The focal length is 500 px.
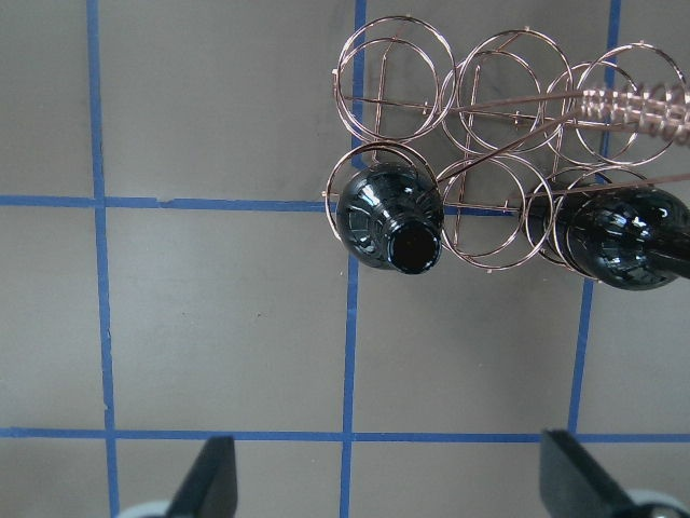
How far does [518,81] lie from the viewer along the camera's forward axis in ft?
1.532

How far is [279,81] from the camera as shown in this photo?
45.9 centimetres

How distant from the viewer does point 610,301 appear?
1.654ft

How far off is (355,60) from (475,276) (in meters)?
0.237

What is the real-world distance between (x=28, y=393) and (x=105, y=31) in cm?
36.1

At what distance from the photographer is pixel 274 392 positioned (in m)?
0.509

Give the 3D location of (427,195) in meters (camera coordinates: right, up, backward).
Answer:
(0.048, 0.038, -0.315)

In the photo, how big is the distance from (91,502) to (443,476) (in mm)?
374

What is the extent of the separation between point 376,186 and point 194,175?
23.0 cm

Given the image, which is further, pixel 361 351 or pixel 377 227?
pixel 361 351

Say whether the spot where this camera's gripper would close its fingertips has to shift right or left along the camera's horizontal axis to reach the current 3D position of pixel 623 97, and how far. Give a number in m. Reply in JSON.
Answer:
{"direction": "right", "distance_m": 0.080}

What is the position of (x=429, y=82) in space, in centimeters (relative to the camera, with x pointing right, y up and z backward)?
(7.3, 16.2, -46.5)

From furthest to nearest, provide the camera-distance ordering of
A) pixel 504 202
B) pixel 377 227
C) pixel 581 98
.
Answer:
1. pixel 504 202
2. pixel 377 227
3. pixel 581 98

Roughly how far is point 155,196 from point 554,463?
430 millimetres

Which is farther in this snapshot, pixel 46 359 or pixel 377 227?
pixel 46 359

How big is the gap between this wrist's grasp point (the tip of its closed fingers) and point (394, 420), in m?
0.376

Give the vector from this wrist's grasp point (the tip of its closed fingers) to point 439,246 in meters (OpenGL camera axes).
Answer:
(0.030, 0.064, -0.074)

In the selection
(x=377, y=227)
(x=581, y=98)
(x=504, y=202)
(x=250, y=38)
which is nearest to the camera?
(x=581, y=98)

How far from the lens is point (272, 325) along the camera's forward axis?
1.631 ft

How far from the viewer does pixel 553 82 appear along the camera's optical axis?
17.89 inches

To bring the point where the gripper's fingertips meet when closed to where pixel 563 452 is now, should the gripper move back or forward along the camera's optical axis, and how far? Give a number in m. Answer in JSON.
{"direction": "back", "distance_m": 0.030}

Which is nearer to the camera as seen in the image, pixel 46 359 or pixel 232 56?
pixel 232 56

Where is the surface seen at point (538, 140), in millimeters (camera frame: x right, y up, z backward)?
(178, 110, -475)

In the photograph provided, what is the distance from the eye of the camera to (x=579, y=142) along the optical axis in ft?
1.571

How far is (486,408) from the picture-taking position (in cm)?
51.9

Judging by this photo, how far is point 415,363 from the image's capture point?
0.508 metres

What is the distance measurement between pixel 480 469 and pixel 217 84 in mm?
471
